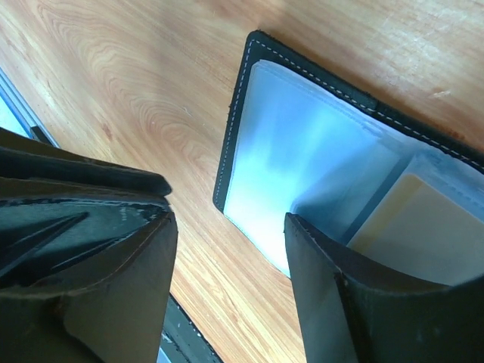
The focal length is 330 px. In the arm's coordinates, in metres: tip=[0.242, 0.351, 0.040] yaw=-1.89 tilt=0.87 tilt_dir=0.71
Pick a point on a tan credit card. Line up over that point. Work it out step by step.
Tan credit card: pixel (446, 234)
Going straight down, the gripper lands at: (253, 201)
Gap right in the picture ≈ 0.082 m
Gap up in the picture ≈ 0.026 m (measured in the arm's xy plane; from this camera angle, the point appears below the landing spot)
Picture right, in the arm's axes = (cos(yaw), sin(yaw)) = (cos(-1.89), sin(-1.89)) = (-0.314, -0.949)
Picture up, in the arm's axes = (-sin(yaw), cos(yaw)) = (0.949, -0.314)
Move = gap right · picture right + gap up · picture up = 0.082 · (-0.314, -0.949) + 0.026 · (0.949, -0.314) = (-0.001, -0.086) m
New position = tip + move = (0.242, 0.351) + (-0.001, -0.086) = (0.241, 0.265) m
Length of the move = √((-0.001)² + (-0.086)²) = 0.086 m
Lined up to begin with (within 0.02 m)? 0.086 ≥ 0.02, so no
